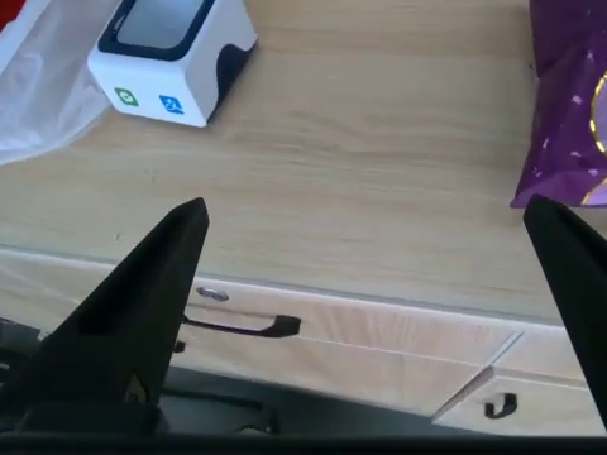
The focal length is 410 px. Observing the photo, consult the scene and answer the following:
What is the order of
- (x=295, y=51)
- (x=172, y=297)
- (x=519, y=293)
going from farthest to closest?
(x=295, y=51), (x=519, y=293), (x=172, y=297)

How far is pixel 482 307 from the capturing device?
0.238 m

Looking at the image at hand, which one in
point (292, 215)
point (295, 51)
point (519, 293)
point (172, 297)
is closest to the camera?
point (172, 297)

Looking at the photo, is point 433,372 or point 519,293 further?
point 433,372

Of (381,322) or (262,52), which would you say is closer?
(381,322)

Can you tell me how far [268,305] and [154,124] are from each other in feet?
0.602

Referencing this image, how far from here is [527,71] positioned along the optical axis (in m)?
0.311

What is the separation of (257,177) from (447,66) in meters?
0.180

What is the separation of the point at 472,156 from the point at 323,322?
17.1cm

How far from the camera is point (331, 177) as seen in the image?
301 millimetres

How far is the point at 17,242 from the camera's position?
1.104ft

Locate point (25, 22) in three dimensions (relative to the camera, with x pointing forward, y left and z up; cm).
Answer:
(32.4, 20.4, 15.2)

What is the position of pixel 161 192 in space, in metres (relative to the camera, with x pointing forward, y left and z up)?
(0.327, 0.107, 0.026)

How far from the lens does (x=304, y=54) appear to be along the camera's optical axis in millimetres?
370

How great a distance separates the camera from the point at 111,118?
37.7 centimetres

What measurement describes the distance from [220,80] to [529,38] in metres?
0.256

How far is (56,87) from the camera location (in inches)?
13.37

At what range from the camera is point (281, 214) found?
0.295 metres

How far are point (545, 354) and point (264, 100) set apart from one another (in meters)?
0.298

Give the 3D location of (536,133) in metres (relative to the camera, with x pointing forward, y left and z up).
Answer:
(0.249, -0.147, 0.059)

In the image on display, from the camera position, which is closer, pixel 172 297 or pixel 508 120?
pixel 172 297

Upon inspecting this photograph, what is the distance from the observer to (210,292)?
12.38 inches

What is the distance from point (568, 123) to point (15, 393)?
0.891 feet
